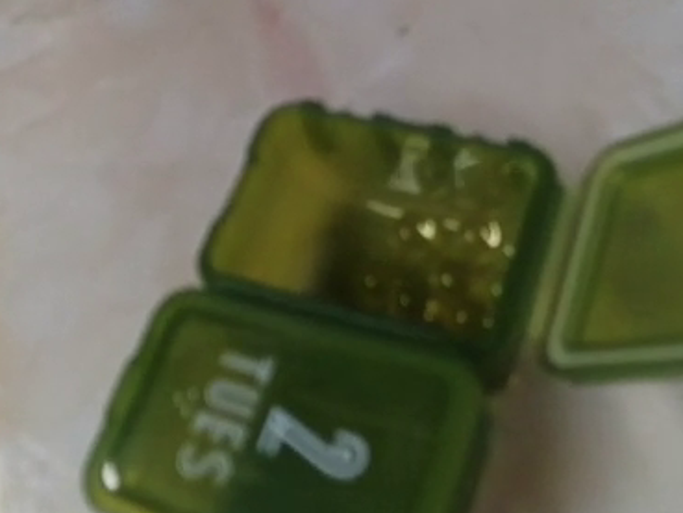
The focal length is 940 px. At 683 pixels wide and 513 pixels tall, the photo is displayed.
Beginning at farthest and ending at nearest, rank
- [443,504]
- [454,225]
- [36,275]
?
[36,275], [454,225], [443,504]

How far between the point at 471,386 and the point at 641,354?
0.71 inches

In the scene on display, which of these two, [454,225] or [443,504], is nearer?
[443,504]

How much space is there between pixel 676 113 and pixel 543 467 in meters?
0.06

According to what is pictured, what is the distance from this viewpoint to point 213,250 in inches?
4.52

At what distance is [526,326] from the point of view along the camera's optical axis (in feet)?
0.35

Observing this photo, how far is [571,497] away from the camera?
0.11 metres

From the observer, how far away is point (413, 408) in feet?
0.32

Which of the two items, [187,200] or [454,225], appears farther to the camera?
[187,200]

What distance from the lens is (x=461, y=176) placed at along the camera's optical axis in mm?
114

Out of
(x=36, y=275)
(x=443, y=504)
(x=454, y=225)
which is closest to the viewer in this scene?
(x=443, y=504)

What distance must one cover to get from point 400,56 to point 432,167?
4.1 cm

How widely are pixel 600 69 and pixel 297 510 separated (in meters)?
0.09

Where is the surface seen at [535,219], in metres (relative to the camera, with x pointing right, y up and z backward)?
(0.023, 0.004, -0.109)

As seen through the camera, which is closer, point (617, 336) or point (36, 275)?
point (617, 336)

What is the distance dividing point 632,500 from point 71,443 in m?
0.08

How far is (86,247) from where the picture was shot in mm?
146

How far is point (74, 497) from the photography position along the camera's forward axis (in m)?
0.13

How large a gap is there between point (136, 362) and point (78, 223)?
4.9 centimetres

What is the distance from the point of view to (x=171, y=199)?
14.7 cm

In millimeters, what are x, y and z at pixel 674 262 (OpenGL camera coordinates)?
(35, -1, -95)

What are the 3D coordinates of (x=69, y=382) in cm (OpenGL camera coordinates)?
(-4.0, -1.9, -13.6)

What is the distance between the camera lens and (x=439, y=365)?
0.321 feet
